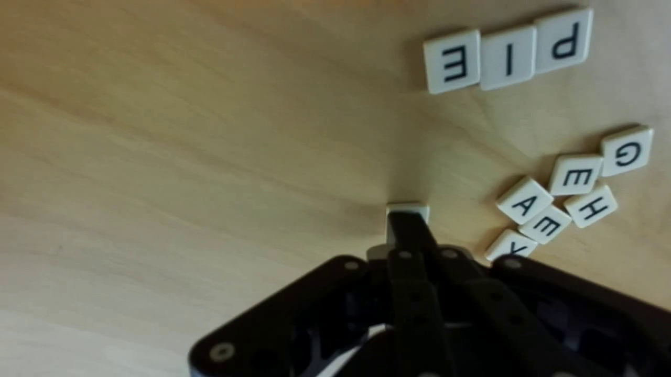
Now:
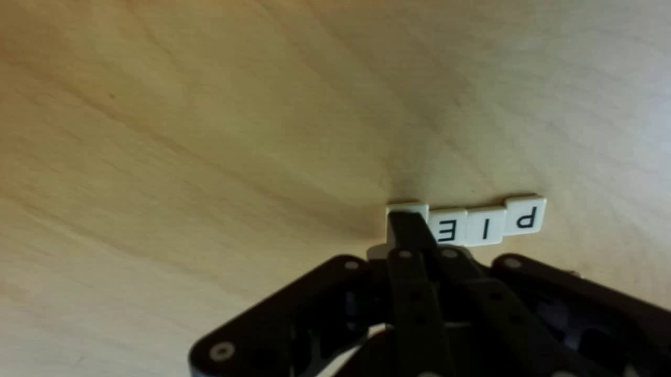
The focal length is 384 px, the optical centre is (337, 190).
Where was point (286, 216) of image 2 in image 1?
[260, 56]
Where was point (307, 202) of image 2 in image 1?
[285, 34]
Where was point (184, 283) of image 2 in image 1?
[152, 154]
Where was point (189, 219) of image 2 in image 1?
[138, 65]
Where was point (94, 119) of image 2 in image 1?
out of view
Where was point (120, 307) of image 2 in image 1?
[85, 185]
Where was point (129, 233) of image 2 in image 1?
[70, 88]
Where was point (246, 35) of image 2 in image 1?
out of view
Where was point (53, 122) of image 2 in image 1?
out of view
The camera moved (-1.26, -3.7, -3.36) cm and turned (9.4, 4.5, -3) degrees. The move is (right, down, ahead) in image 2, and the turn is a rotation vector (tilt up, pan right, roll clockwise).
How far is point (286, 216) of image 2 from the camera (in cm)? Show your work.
Same point in image 1: (260, 56)
Lens distortion: small
Corrected for the turn = (260, 56) rotated by (-9.4, -4.5, 3) degrees = (237, 117)
Shift in y = 117 - 216 = -99 px
Pixels from centre = 117 - 190 = -73 px
Depth = (focal length * move down - pixels from centre * move ahead) / shift = (384 * (-3.7) - (-73) * (-3.36)) / (-99) = (-1420.8 - 245.28) / (-99) = -1666.08 / (-99) = 16.8 cm
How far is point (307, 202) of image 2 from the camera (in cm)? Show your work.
Same point in image 1: (285, 34)
Lens distortion: small
Corrected for the turn = (285, 34) rotated by (-9.4, -4.5, 3) degrees = (264, 99)
Shift in y = 99 - 202 = -103 px
Pixels from centre = 99 - 190 = -91 px
Depth = (focal length * move down - pixels from centre * move ahead) / shift = (384 * (-3.7) - (-91) * (-3.36)) / (-103) = (-1420.8 - 305.76) / (-103) = -1726.56 / (-103) = 16.8 cm
